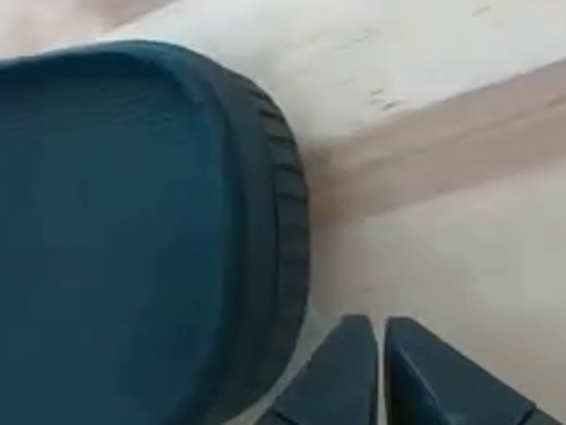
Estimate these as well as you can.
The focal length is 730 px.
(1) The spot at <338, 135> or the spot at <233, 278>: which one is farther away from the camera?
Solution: spot at <338, 135>
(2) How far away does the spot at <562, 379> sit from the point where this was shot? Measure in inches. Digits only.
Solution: 5.3
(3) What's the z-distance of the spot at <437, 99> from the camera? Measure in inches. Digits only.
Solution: 5.9
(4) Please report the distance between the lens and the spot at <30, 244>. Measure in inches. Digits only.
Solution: 6.3
